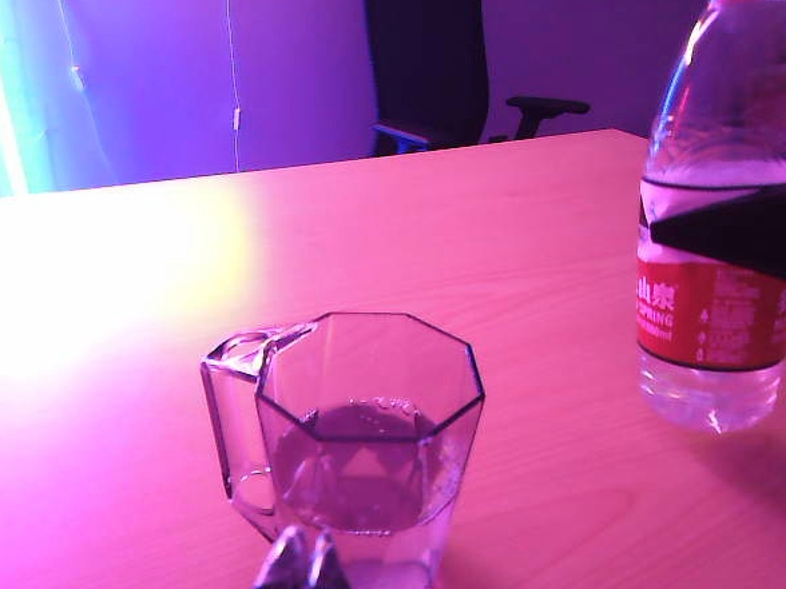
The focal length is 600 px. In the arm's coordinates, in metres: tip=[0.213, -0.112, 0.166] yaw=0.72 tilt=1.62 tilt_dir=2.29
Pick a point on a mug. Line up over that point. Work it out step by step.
Mug: pixel (366, 445)
Where the gripper would land: below the image
Gap right in the image: about 0.008 m
Gap up in the image: about 0.080 m
Image right, in the arm's axes = (cos(yaw), sin(yaw)) = (cos(0.72), sin(0.72)) = (0.752, 0.659)
Image up, in the arm's axes = (-sin(yaw), cos(yaw)) = (-0.659, 0.752)
Move = gap right * image right + gap up * image up = 0.008 * (0.752, 0.659) + 0.080 * (-0.659, 0.752) = (-0.047, 0.065) m
New position = tip + move = (0.213, -0.112) + (-0.047, 0.065) = (0.166, -0.047) m
Distance to move = sqrt((-0.047)^2 + 0.065^2) = 0.080 m
Lined up to begin with (within 0.02 m)? 0.080 >= 0.02, so no
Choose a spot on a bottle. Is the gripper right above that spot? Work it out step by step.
Bottle: pixel (713, 298)
Where the gripper would land: below the image
Gap right in the image: about 0.160 m
Gap up in the image: about 0.180 m
Image right, in the arm's axes = (cos(yaw), sin(yaw)) = (cos(0.72), sin(0.72)) = (0.752, 0.659)
Image up, in the arm's axes = (-sin(yaw), cos(yaw)) = (-0.659, 0.752)
Move = gap right * image right + gap up * image up = 0.160 * (0.752, 0.659) + 0.180 * (-0.659, 0.752) = (0.002, 0.241) m
New position = tip + move = (0.213, -0.112) + (0.002, 0.241) = (0.215, 0.129) m
Distance to move = sqrt(0.002^2 + 0.241^2) = 0.241 m
Lined up (within 0.02 m)? 0.241 >= 0.02, so no
